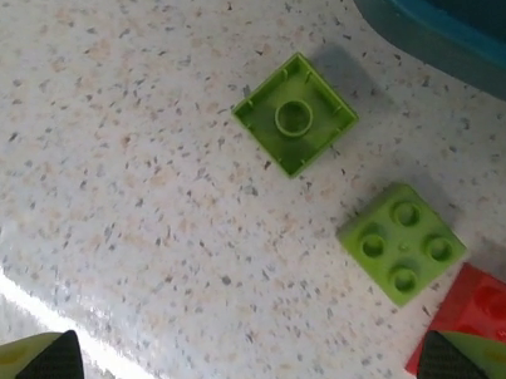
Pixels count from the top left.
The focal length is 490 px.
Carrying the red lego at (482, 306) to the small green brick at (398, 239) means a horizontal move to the left in the frame.
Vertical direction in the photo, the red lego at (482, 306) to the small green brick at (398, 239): up.
